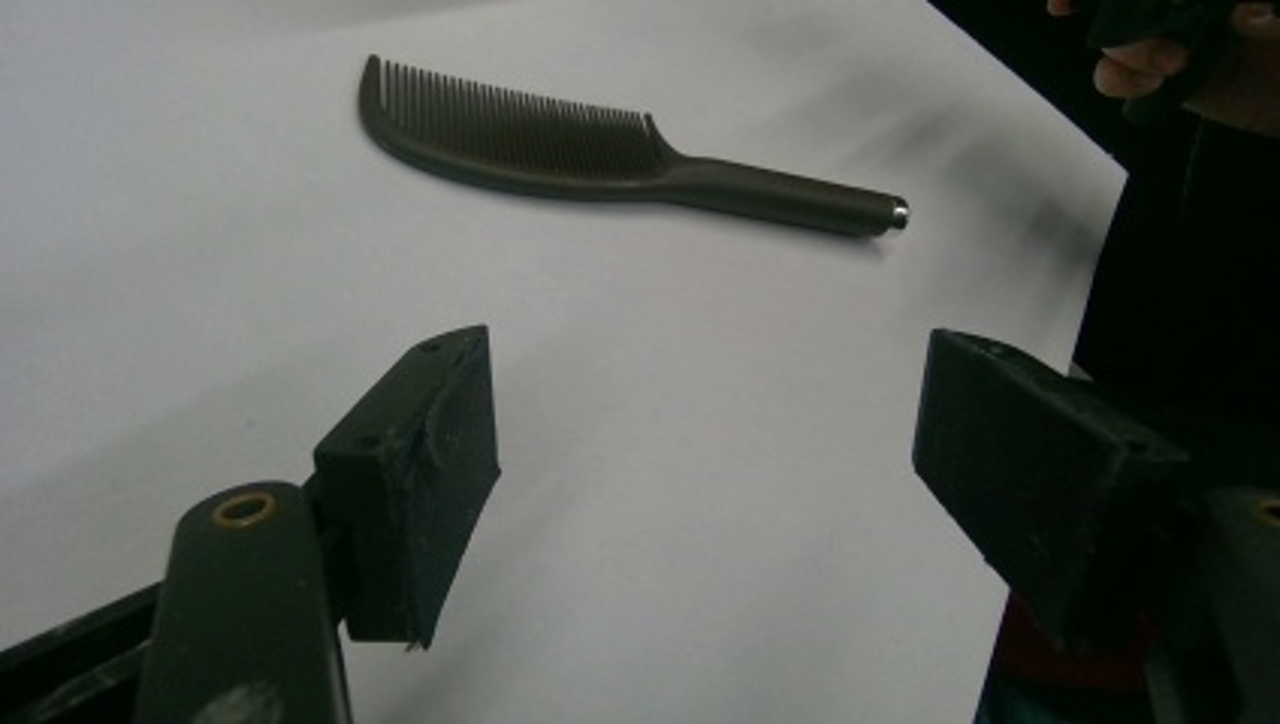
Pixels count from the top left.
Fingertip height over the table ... 3 inches
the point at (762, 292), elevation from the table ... 0 inches
